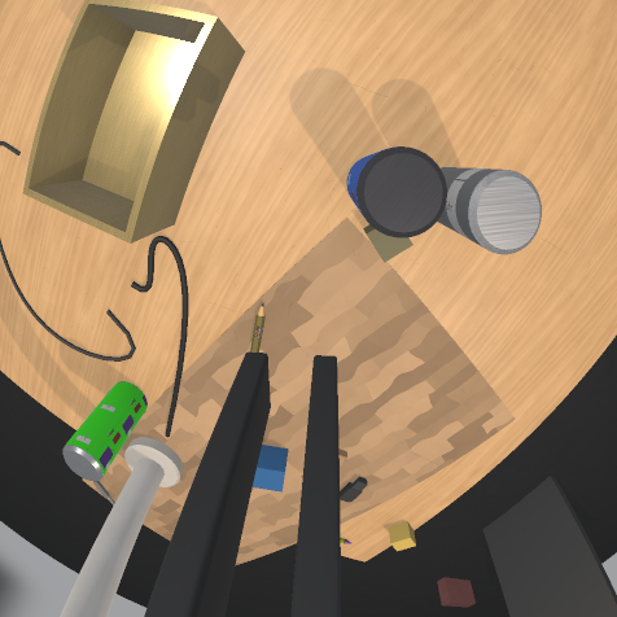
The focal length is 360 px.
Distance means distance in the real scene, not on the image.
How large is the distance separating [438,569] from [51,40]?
10.289ft

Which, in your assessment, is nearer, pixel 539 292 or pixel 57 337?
pixel 539 292

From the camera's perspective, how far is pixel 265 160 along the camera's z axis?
1.003 ft

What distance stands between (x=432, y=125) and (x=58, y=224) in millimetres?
416

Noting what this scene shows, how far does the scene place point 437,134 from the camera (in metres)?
0.285

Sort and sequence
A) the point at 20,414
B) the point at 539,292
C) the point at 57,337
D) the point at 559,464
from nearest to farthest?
the point at 539,292 < the point at 57,337 < the point at 559,464 < the point at 20,414

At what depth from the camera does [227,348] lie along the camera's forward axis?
0.382m

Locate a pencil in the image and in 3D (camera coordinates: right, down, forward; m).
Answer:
(258, 329), at (-0.051, 0.022, 0.361)

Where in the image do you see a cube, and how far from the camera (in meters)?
[386, 243], 0.298 meters

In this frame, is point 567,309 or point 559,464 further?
point 559,464

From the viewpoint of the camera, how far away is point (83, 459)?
11.53 inches

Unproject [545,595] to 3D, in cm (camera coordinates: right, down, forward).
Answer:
(119.8, 149.7, 111.0)

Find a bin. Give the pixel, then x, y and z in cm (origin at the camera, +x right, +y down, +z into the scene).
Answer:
[125, 113], at (-18.7, -19.5, 28.8)

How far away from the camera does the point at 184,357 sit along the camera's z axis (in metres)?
0.392

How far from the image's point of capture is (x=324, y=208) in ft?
1.050

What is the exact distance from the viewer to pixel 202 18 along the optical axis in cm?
18.5

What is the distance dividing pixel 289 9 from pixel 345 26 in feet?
0.181

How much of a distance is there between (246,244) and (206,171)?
0.081 meters

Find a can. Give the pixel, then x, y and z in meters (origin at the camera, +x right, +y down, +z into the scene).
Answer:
(398, 191), at (0.049, -0.065, 0.184)

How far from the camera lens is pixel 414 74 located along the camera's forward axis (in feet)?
0.870

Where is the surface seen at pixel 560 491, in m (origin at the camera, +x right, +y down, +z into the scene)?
(1.422, 1.056, 1.474)
